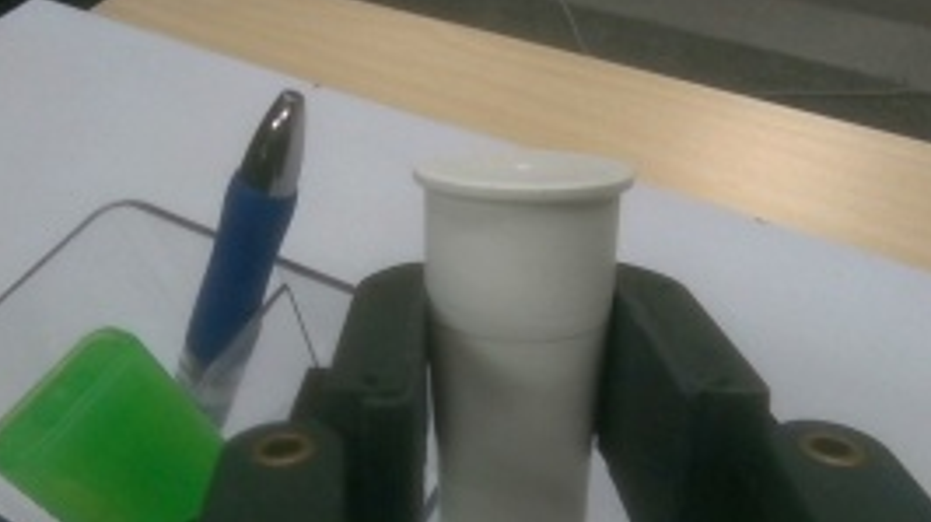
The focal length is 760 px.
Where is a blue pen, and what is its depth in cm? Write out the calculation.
Pixel: (260, 201)
Edges: (213, 246), (270, 263)
Apparent span = √((270 − 213)² + (263 − 246)²) = 59 px
Physical span ≈ 1.0 cm
Distance from the camera = focal length × physical span ÷ apparent span = 760 × 1.0 ÷ 59 = 12.9 cm
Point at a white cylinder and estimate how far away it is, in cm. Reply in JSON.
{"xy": [523, 204], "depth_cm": 7.2}
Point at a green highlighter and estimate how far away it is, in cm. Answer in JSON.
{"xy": [106, 443], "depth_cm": 10.1}
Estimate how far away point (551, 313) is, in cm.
7.6
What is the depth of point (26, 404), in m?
0.103
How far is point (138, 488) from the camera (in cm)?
10.4
